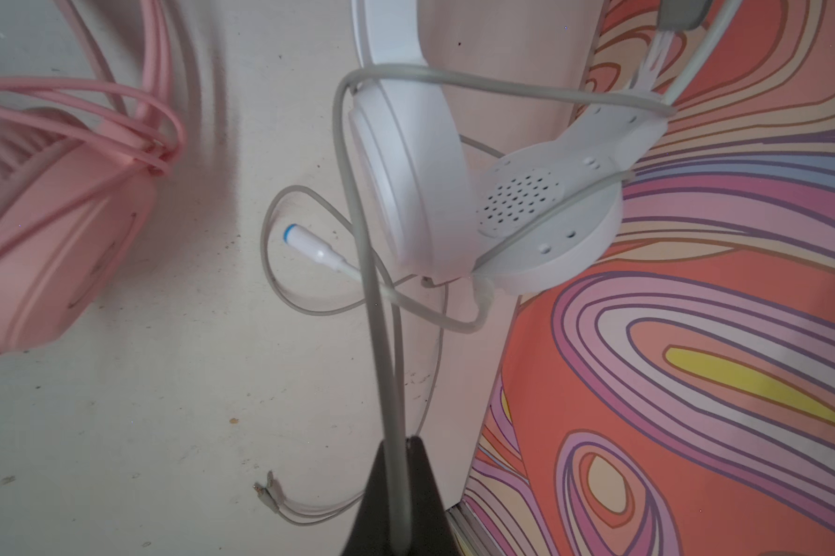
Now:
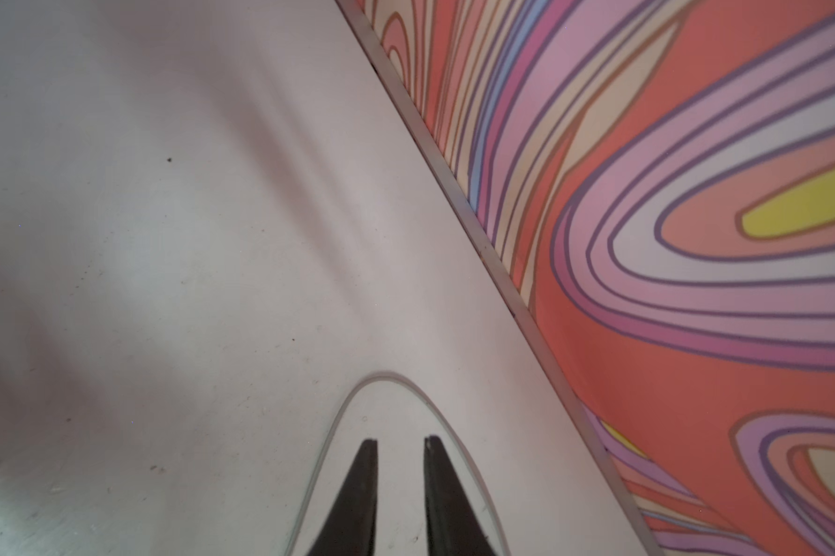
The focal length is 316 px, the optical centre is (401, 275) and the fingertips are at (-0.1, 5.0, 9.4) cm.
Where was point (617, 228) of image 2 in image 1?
[614, 307]
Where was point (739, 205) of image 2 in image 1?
[676, 343]
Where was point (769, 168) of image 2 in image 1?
[706, 340]
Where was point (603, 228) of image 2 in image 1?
[608, 300]
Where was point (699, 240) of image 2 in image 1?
[643, 342]
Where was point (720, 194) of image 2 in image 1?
[673, 331]
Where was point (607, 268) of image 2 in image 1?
[589, 320]
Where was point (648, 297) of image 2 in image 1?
[593, 348]
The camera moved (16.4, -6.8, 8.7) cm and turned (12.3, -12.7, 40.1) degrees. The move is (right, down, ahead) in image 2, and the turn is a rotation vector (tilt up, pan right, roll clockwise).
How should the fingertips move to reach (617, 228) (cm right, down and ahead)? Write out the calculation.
Match in image 1: (614, 307)
Lens distortion: small
Without the rotation = (614, 307) rotated by (-12.3, 12.7, -40.1) degrees = (715, 182)
Parallax in x = 715 - 617 = 98 px
Pixels from centre = 715 - 401 = 314 px
Depth = (focal length * move right - pixels from centre * move ahead) / parallax = (316 * 16.4 - 314 * 8.7) / 98 = (5182.4 - 2731.8) / 98 = 2450.6 / 98 = 25.0 cm
Right of the camera ≈ 17.2 cm
Down from the camera ≈ -3.5 cm
Offset = (right, down, depth) - fingertips = (17.2, -3.5, 25.0) - (-0.1, 5.0, 9.4) = (17.3, -8.5, 15.6) cm
Is that point where the fingertips would close? no
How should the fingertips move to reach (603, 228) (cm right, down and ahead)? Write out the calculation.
Match in image 1: (608, 300)
Lens distortion: small
Without the rotation = (608, 300) rotated by (-12.3, 12.7, -40.1) degrees = (702, 182)
Parallax in x = 702 - 603 = 99 px
Pixels from centre = 702 - 401 = 301 px
Depth = (focal length * move right - pixels from centre * move ahead) / parallax = (316 * 16.4 - 301 * 8.7) / 99 = (5182.4 - 2618.7) / 99 = 2563.7 / 99 = 25.9 cm
Right of the camera ≈ 16.6 cm
Down from the camera ≈ -3.6 cm
Offset = (right, down, depth) - fingertips = (16.6, -3.6, 25.9) - (-0.1, 5.0, 9.4) = (16.7, -8.6, 16.5) cm
Is that point where the fingertips would close? no
